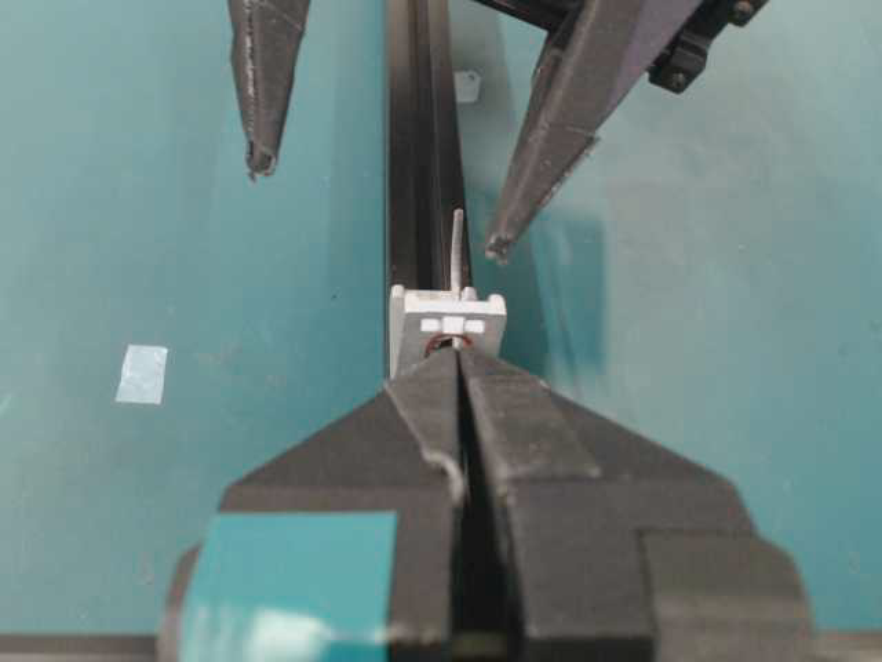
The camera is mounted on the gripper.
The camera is 19 centimeters above the table.
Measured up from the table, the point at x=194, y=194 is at 0 centimeters.
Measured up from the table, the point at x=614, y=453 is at 12 centimeters.
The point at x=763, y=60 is 0 centimeters above the table.
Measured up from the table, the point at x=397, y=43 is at 4 centimeters.
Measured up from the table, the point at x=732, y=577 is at 13 centimeters.
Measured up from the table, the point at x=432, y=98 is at 4 centimeters.
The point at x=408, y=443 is 12 centimeters above the table.
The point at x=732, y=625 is 13 centimeters above the table.
